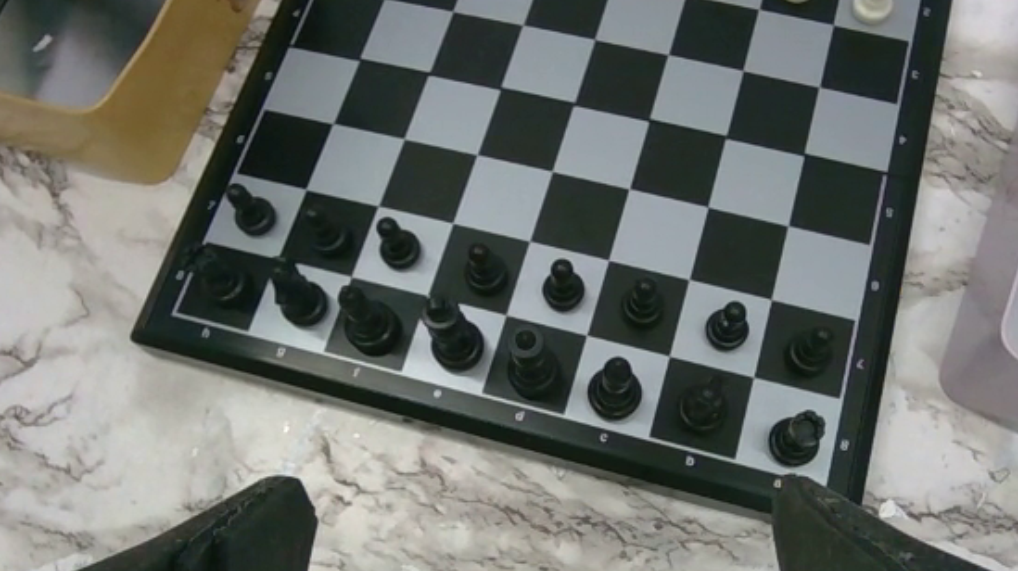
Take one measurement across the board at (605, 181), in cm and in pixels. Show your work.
Real size ≈ 28.0 cm
Edges: (231, 114), (907, 236)
Apparent size = √((907 - 231)² + (236 - 114)²) = 687 px
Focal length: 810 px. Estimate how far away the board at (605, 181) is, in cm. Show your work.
Depth = focal length × real size / apparent size = 810 × 28.0 / 687 = 33.0 cm
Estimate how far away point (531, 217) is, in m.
0.317
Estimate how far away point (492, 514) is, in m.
0.303
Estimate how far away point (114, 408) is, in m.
0.321
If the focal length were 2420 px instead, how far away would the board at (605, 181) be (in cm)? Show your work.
Depth = focal length × real size / apparent size = 2420 × 28.0 / 687 = 98.6 cm
